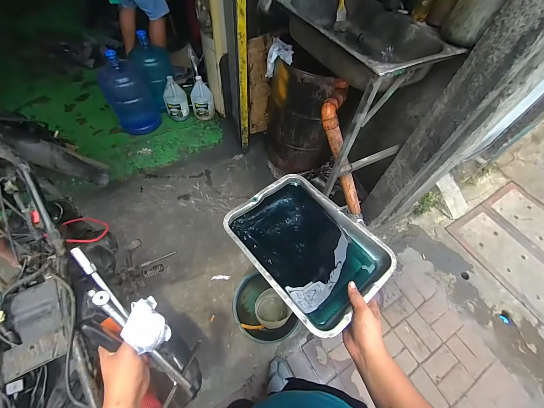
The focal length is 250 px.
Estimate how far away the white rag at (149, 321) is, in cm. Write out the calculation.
Endpoints: (131, 304), (155, 349)
True size ≈ 8.9 cm
Size in the image = sqrt((155 - 131)^2 + (349 - 304)^2) = 51 px
Depth = focal length * true size / size in the image = 250 * 8.9 / 51 = 43.6 cm
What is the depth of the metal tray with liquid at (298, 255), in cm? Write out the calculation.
Endpoints: (229, 211), (346, 327)
True size ≈ 39.2 cm
Size in the image = sqrt((346 - 229)^2 + (327 - 211)^2) = 165 px
Depth = focal length * true size / size in the image = 250 * 39.2 / 165 = 59.4 cm
